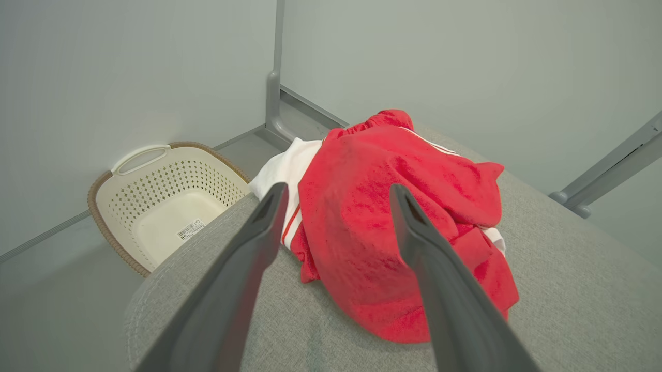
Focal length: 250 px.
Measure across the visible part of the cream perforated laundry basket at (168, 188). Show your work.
True size: about 25.9 cm
Edge pixels: (107, 239), (214, 151)
Size in the image = sqrt((214 - 107)^2 + (239 - 151)^2) = 139 px
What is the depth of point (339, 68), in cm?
79.9
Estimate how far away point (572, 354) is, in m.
0.22
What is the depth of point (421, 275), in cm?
7.3
